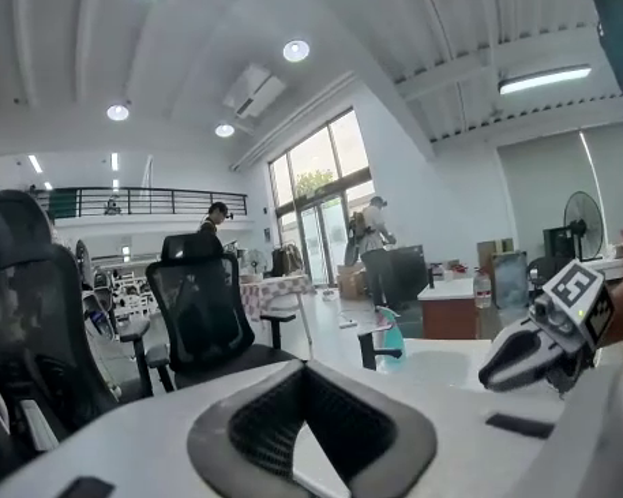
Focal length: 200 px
### Verify: pixel (443, 104) has smaller depth from the camera than pixel (149, 217).
A: Yes
B: No
A: Yes

### Pixel (304, 268) is less than 340 centimeters from camera, true?
A: No
B: Yes
A: No

### Which one is closer to the lens, pixel (314, 187) or pixel (446, 281), in this image?
A: pixel (446, 281)
B: pixel (314, 187)
A: pixel (446, 281)

